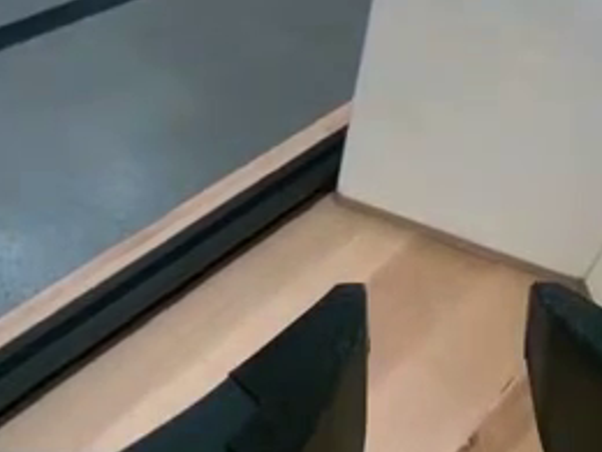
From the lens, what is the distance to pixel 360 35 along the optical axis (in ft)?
5.387

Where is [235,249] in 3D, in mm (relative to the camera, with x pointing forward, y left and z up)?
(378, 32, -11)

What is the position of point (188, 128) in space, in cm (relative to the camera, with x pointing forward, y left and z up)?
(140.7, 20.5, 18.2)

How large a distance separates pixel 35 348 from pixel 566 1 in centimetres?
25.9

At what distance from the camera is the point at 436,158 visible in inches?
14.30

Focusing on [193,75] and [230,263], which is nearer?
[230,263]

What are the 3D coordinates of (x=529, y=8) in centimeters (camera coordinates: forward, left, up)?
(28.9, -9.1, 8.7)

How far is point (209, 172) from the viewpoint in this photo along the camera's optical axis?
4.410 ft

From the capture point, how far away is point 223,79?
1.499m

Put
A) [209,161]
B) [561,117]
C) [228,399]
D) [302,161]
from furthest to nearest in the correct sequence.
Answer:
1. [209,161]
2. [302,161]
3. [561,117]
4. [228,399]

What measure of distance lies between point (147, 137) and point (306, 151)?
1.024 meters

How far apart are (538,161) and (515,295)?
0.077 metres

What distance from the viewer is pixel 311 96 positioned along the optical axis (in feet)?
4.912

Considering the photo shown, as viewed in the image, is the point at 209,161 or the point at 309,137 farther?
the point at 209,161

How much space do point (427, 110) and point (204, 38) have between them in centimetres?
130.5

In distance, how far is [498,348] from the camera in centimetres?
36.1

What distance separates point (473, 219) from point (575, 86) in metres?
0.097

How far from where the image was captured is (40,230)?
4.059 feet

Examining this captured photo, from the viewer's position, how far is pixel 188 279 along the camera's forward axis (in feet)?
1.187

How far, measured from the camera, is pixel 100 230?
1.248 metres

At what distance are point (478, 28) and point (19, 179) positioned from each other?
1.131m

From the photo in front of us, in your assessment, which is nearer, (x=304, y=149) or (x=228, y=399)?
(x=228, y=399)

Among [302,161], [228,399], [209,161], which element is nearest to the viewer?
[228,399]
